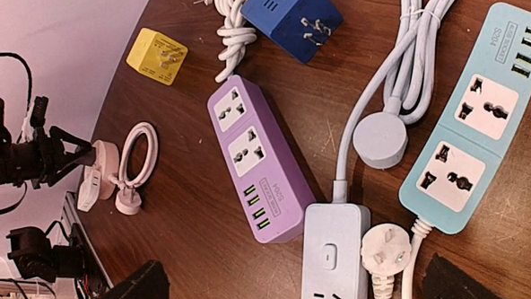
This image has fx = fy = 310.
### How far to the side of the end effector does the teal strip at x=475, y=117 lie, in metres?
right 0.112 metres

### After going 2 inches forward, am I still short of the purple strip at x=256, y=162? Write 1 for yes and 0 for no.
1

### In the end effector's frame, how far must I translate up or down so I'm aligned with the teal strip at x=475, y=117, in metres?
up 0.022 metres

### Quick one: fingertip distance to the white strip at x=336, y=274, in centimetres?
11.3 centimetres

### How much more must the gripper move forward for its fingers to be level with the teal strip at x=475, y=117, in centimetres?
8.9 centimetres

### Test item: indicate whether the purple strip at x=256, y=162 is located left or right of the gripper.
left

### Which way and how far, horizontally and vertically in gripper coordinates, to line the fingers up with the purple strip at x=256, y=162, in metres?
left 0.031 metres, then down 0.045 metres

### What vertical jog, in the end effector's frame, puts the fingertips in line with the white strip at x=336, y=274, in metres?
down 0.085 metres

